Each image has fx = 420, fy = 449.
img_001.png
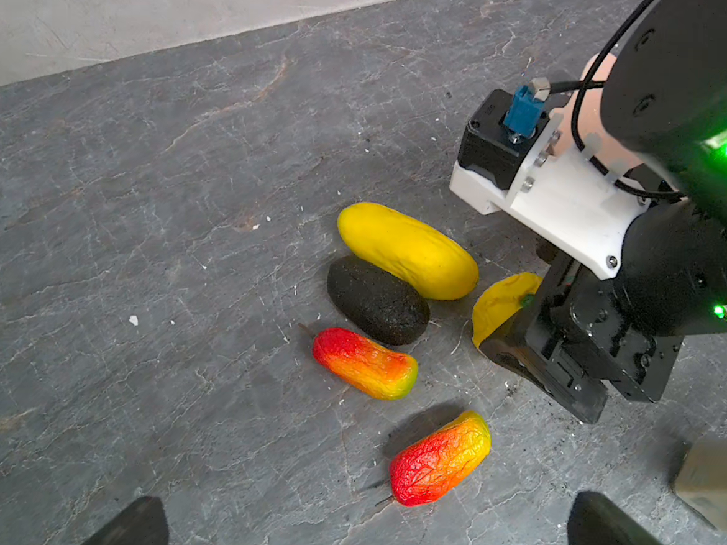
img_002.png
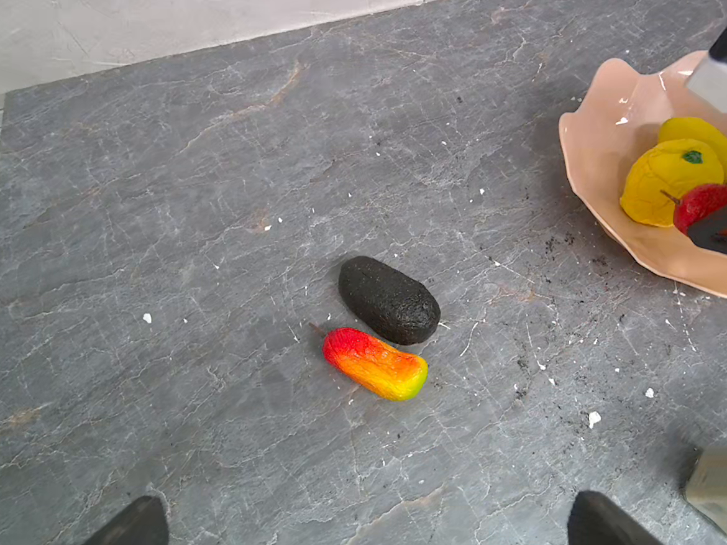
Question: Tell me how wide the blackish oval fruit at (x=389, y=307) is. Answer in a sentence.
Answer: The width of the blackish oval fruit at (x=389, y=307) is 4.9cm.

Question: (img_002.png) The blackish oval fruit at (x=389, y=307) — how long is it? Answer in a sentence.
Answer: Along its longest axis, the blackish oval fruit at (x=389, y=307) measures 8.9cm.

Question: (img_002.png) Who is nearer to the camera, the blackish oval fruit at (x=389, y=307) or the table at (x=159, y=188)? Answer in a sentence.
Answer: Comparing the blackish oval fruit at (x=389, y=307) and the table at (x=159, y=188), the smaller distance from the camera belongs to the blackish oval fruit.

